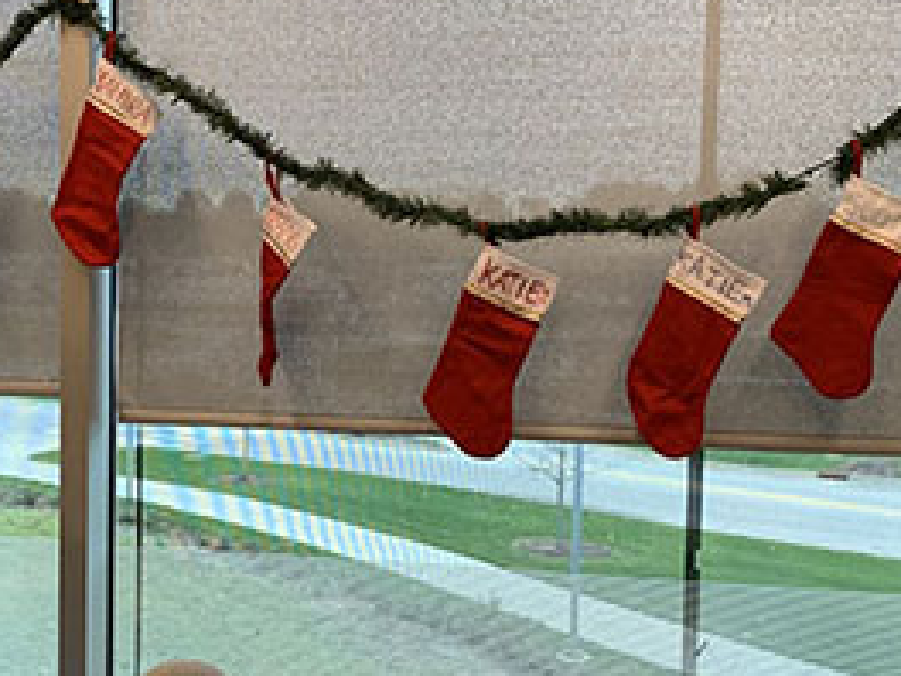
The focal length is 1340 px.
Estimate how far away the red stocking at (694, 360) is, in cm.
242.4
